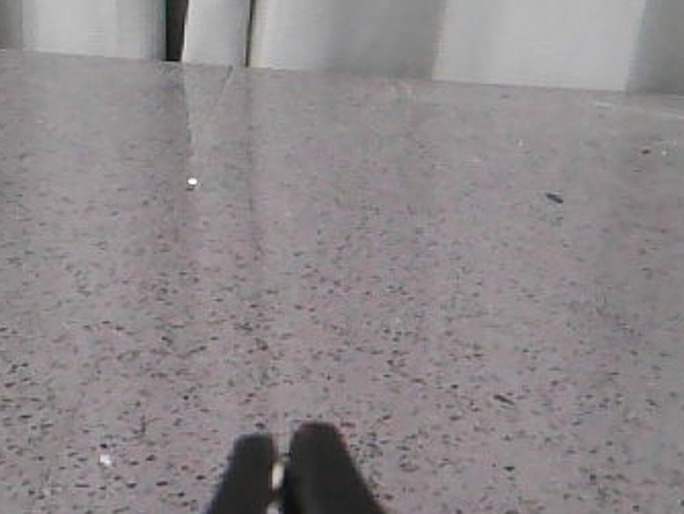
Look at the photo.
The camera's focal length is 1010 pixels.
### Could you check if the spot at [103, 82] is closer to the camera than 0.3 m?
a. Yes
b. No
b.

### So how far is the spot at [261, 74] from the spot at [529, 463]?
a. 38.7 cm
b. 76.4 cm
a.

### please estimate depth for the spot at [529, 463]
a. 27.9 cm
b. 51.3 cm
a.

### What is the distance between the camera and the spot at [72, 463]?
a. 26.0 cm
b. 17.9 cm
a.

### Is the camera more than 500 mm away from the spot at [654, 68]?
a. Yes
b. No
a.

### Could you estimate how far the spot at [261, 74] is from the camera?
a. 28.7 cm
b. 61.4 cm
b.

